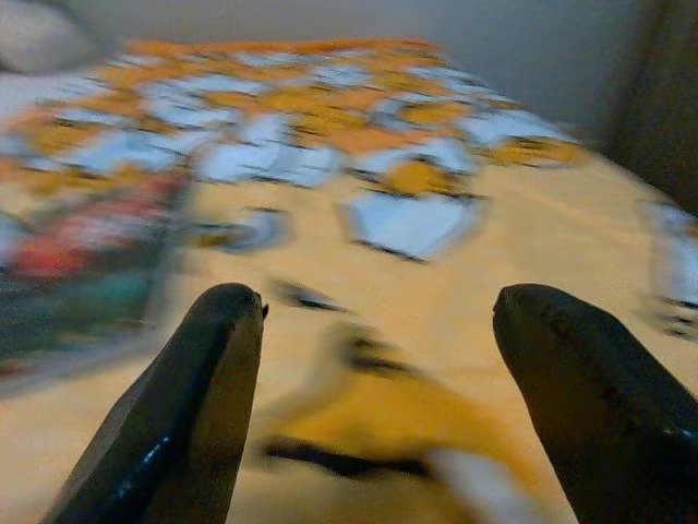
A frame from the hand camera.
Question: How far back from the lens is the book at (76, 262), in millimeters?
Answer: 290 mm, roughly.

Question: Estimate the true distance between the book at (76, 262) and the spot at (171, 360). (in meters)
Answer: Roughly 0.268 m.

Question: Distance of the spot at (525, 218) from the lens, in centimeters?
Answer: Maybe 37.2 cm.

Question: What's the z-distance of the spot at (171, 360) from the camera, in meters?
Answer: Its depth is about 0.068 m.

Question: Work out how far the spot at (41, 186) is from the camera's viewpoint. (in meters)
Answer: 0.457 m.

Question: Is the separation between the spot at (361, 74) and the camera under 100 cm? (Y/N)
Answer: Y

